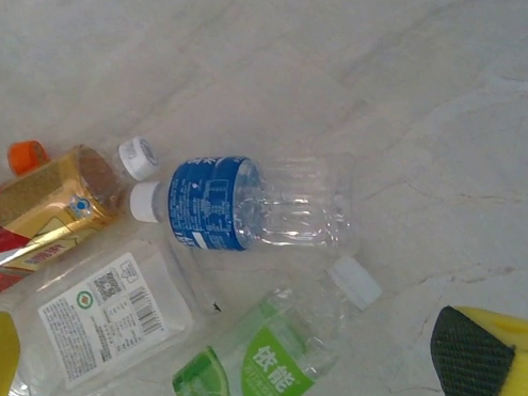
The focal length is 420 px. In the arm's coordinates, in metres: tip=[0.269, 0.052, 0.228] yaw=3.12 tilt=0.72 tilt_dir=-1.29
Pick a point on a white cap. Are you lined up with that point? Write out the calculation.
White cap: at (349, 275)
Spot straight below the gripper: (303, 288)
Offset right in the image ≈ 0.031 m
Offset up in the image ≈ 0.009 m
Image right, in the arm's axes = (cos(yaw), sin(yaw)) = (cos(3.12), sin(3.12)) = (-1.000, 0.022)
Image up, in the arm's axes = (-sin(yaw), cos(yaw)) = (-0.022, -1.000)
Move = offset right · image right + offset up · image up = 0.031 · (-1.000, 0.022) + 0.009 · (-0.022, -1.000) = (-0.031, -0.008) m
Target = tip + move = (0.269, 0.052) + (-0.031, -0.008) = (0.238, 0.044) m
Distance to move = √((-0.031)² + (-0.008)²) = 0.032 m
Lined up (within 0.02 m)? 0.032 ≥ 0.02, so no
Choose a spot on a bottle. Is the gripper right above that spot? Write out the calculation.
Bottle: at (283, 345)
Spot straight below the gripper: (303, 288)
Offset right in the image ≈ -0.009 m
Offset up in the image ≈ -0.030 m
Image right, in the arm's axes = (cos(yaw), sin(yaw)) = (cos(3.12), sin(3.12)) = (-1.000, 0.022)
Image up, in the arm's axes = (-sin(yaw), cos(yaw)) = (-0.022, -1.000)
Move = offset right · image right + offset up · image up = -0.009 · (-1.000, 0.022) + (-0.030) · (-0.022, -1.000) = (0.010, 0.030) m
Target = tip + move = (0.269, 0.052) + (0.010, 0.030) = (0.279, 0.082) m
Distance to move = √(0.010² + 0.030²) = 0.032 m
Lined up (within 0.02 m)? 0.032 ≥ 0.02, so no
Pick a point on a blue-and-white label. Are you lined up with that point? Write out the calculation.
Blue-and-white label: at (203, 183)
Spot straight below the gripper: (303, 288)
Offset right in the image ≈ -0.054 m
Offset up in the image ≈ 0.068 m
Image right, in the arm's axes = (cos(yaw), sin(yaw)) = (cos(3.12), sin(3.12)) = (-1.000, 0.022)
Image up, in the arm's axes = (-sin(yaw), cos(yaw)) = (-0.022, -1.000)
Move = offset right · image right + offset up · image up = -0.054 · (-1.000, 0.022) + 0.068 · (-0.022, -1.000) = (0.053, -0.069) m
Target = tip + move = (0.269, 0.052) + (0.053, -0.069) = (0.322, -0.017) m
Distance to move = √(0.053² + (-0.069)²) = 0.087 m
Lined up (within 0.02 m)? 0.087 ≥ 0.02, so no
